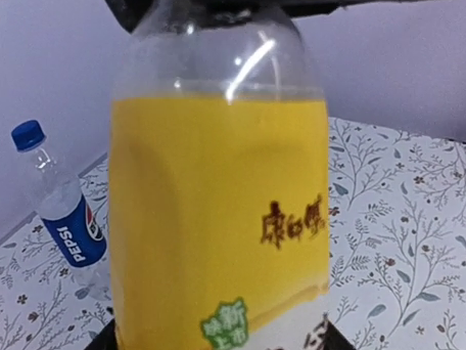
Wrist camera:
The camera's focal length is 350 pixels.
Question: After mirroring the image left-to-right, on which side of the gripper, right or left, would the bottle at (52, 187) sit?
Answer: right

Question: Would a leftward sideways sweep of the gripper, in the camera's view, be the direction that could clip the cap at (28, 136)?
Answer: yes

